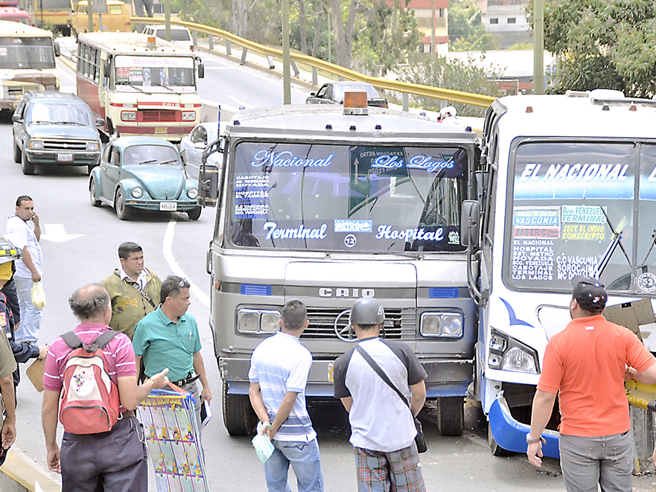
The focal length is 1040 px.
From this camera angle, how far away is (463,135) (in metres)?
9.35

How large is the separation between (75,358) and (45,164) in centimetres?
2229

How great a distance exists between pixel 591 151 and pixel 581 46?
20.1m

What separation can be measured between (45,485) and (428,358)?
10.8 ft

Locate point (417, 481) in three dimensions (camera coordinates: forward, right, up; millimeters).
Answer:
(6352, 547, -1446)

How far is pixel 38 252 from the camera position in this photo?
37.3ft

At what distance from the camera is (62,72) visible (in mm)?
50454

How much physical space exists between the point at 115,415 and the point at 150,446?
1.97 meters

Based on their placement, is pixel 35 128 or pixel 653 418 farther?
pixel 35 128

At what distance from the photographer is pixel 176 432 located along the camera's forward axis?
753 centimetres

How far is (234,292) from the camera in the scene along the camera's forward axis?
353 inches

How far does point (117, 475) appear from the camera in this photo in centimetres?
594

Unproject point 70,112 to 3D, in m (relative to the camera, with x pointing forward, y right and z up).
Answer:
(26.27, -6.40, 3.31)

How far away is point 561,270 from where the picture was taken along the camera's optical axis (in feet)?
26.9

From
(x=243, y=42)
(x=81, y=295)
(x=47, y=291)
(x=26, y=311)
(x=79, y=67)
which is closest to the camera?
(x=81, y=295)

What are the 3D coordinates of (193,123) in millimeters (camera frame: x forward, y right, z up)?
(27807, -3542, 3250)

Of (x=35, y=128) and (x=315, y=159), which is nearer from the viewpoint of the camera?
(x=315, y=159)

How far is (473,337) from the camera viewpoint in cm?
909

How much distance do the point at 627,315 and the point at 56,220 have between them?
49.4ft

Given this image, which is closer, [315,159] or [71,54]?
[315,159]

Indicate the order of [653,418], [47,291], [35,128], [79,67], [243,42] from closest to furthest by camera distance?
1. [653,418]
2. [47,291]
3. [35,128]
4. [79,67]
5. [243,42]

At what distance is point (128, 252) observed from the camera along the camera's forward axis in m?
8.42

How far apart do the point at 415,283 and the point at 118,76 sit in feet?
66.7
